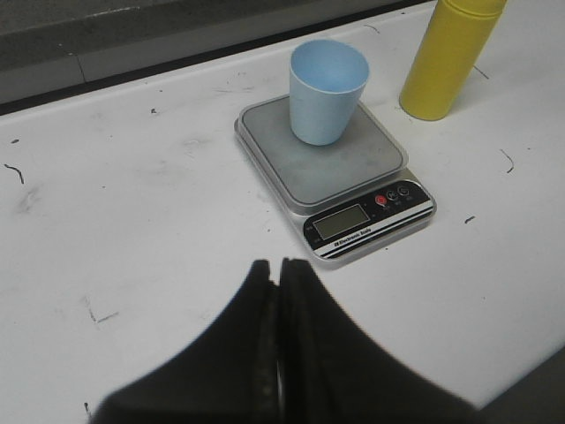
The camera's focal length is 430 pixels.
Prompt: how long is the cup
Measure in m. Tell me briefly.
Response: That's around 0.099 meters.

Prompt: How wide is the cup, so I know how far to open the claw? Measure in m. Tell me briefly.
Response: Somewhere near 0.066 meters.

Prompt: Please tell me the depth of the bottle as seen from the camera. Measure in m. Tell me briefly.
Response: Close to 0.437 meters.

